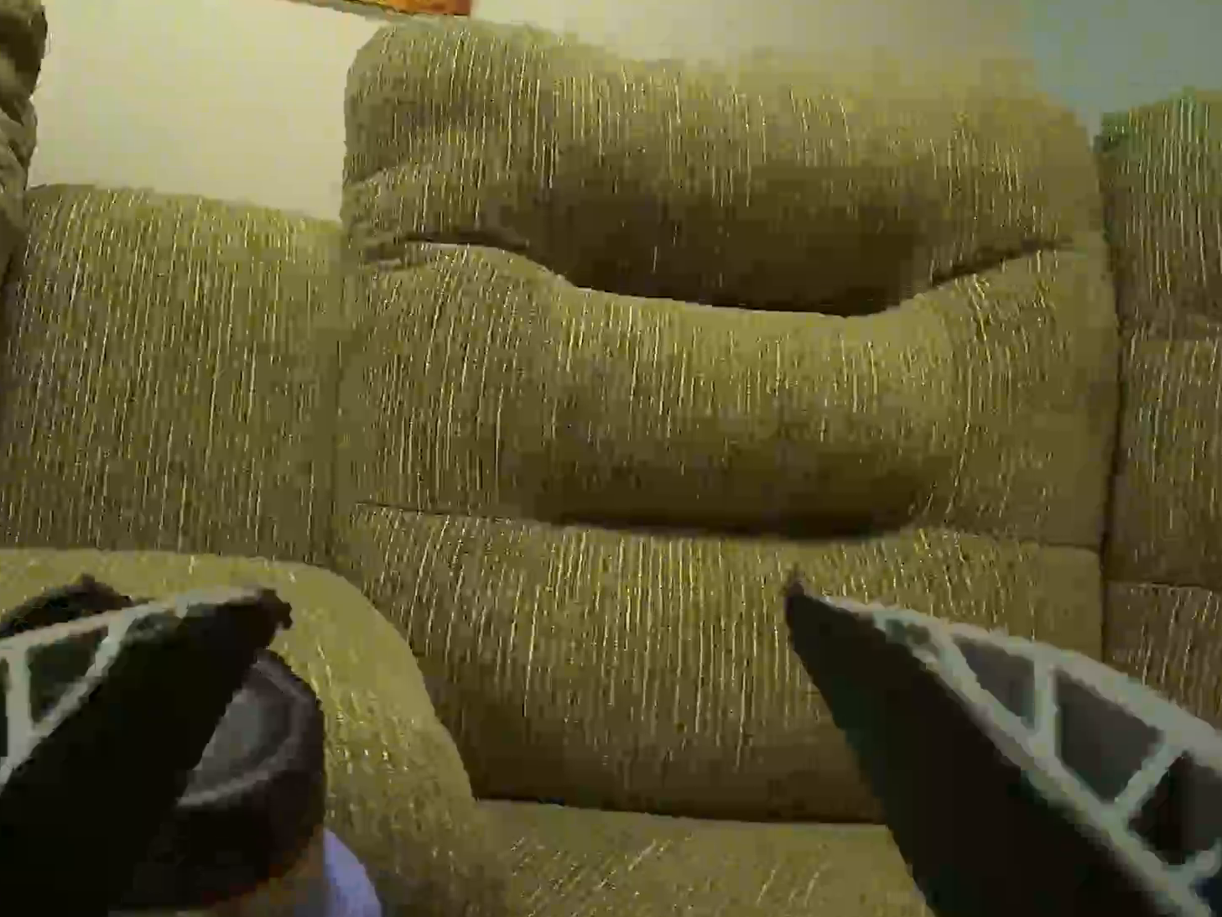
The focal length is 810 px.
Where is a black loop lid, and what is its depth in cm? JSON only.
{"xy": [242, 819], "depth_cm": 13.1}
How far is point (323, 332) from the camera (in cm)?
76.4
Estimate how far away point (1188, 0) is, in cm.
119.9
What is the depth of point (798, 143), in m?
0.706
